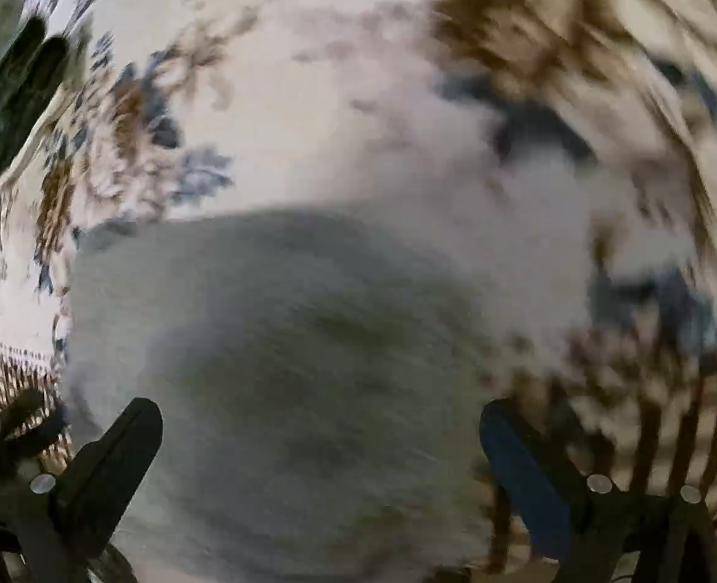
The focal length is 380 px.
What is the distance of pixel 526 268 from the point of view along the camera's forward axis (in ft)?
0.647

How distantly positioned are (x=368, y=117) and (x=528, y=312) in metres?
0.158

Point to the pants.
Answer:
(293,398)

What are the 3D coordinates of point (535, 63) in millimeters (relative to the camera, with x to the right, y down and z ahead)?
(116, -143, 190)

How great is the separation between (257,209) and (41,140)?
56.4 centimetres

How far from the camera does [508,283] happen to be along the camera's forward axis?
20.1cm

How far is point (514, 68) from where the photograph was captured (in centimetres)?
19.6

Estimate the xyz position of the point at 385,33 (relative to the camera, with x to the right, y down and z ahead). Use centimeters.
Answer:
(2.4, -18.6, 22.9)

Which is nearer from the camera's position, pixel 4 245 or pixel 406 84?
pixel 406 84

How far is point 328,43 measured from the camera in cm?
24.7

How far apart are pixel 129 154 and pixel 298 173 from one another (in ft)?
0.775

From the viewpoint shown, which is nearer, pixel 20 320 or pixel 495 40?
pixel 495 40

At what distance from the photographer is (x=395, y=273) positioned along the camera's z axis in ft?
0.738

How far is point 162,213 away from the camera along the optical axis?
316mm

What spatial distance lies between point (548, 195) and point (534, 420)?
127 millimetres

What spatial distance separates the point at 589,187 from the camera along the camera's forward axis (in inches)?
7.16

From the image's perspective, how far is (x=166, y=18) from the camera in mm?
335

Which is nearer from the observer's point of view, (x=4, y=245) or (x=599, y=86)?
(x=599, y=86)
